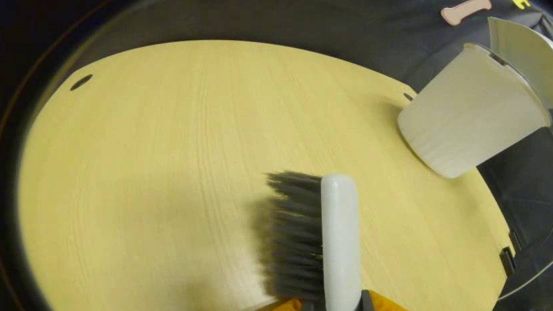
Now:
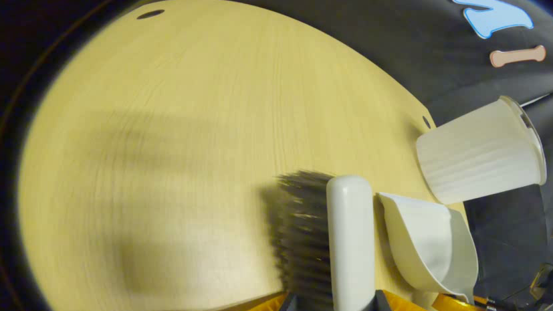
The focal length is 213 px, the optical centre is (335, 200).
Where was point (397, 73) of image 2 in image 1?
[360, 59]
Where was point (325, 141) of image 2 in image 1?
[270, 145]
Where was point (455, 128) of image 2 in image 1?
[432, 91]
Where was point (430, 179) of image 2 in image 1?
[424, 155]
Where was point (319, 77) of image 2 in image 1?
[258, 84]
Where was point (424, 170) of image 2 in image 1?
[415, 146]
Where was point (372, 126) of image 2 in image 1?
[333, 115]
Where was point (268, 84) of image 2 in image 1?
[197, 109]
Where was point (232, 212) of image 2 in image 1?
[170, 242]
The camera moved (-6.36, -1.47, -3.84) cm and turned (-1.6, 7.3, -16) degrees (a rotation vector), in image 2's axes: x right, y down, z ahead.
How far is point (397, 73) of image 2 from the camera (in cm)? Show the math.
In image 1: (360, 59)
Lens distortion: too large to triangulate
Depth ≈ 65.7 cm
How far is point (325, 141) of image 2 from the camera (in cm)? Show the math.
In image 1: (270, 145)
Lens distortion: too large to triangulate
Depth ≈ 24.4 cm
